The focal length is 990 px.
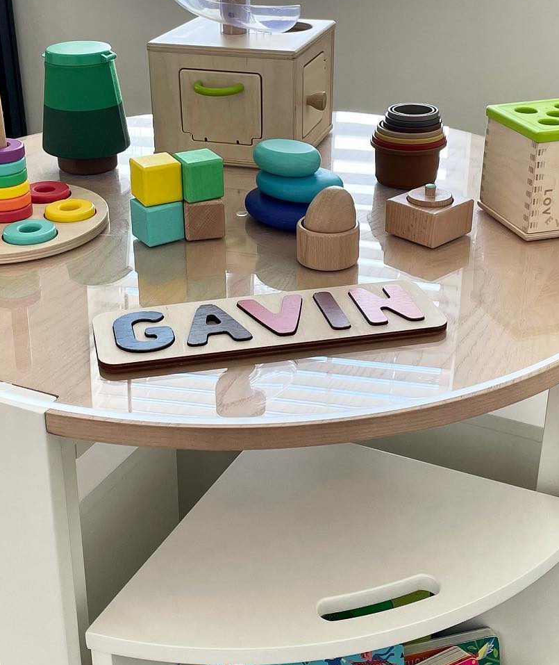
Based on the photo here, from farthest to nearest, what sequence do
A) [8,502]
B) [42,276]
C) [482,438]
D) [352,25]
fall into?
[352,25] > [482,438] > [42,276] > [8,502]

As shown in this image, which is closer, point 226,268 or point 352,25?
point 226,268

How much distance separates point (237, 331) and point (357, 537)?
0.26 metres

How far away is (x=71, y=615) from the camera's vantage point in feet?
2.74

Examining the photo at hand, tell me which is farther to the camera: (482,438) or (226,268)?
(482,438)

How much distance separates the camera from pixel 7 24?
2180 millimetres

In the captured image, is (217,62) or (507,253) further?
(217,62)

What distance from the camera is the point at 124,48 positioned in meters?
2.18

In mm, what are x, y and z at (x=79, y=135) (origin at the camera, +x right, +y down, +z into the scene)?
(-245, -240, 1211)

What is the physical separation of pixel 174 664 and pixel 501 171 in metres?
0.62

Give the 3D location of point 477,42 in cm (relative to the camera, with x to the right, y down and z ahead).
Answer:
(39, -58, 200)

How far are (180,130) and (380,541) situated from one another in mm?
613

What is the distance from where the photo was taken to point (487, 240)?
1.08m

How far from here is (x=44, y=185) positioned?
118 cm

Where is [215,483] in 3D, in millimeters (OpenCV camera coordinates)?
(-68, 161, 1053)

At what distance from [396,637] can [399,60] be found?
1.46 meters

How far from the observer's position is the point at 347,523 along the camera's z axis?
999 mm

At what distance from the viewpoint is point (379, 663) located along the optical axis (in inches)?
40.3

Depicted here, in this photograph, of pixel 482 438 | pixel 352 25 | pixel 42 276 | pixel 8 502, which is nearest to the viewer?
pixel 8 502

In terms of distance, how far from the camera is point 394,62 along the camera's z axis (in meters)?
2.05

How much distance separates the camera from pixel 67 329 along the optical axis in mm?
898

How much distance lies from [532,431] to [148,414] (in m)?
0.57

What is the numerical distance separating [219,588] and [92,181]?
583 millimetres
